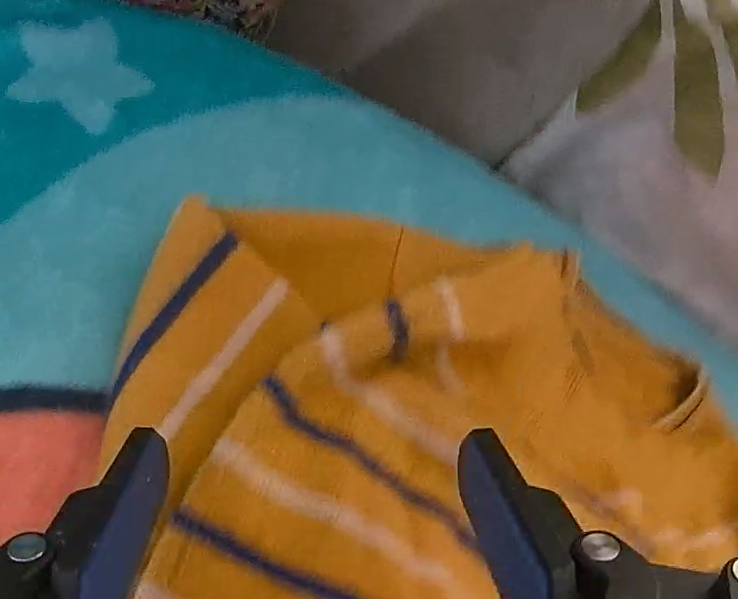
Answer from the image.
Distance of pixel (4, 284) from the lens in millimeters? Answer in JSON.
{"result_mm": 142}
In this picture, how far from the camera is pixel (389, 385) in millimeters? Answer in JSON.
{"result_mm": 169}
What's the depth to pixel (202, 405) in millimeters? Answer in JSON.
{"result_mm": 140}
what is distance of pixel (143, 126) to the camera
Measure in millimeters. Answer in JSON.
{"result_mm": 183}
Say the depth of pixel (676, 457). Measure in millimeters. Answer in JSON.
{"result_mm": 253}
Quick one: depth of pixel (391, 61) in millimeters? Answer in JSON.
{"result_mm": 279}
